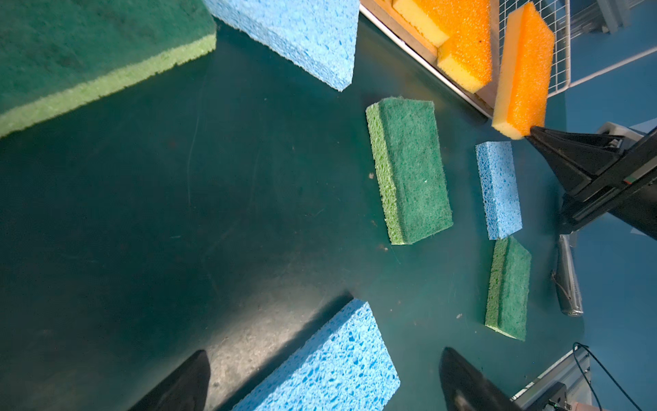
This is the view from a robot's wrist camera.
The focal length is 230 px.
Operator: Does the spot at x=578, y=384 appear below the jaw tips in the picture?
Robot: Yes.
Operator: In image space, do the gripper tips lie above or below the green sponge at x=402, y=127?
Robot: Below.
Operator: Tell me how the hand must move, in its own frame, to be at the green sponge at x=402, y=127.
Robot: 65 millimeters right / 65 millimeters up / 141 millimeters forward.
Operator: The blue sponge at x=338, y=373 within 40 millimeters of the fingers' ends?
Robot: No.
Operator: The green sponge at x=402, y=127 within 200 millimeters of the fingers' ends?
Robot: Yes.
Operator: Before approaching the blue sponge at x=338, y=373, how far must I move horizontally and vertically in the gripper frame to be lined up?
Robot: 9 millimeters right / 68 millimeters down.
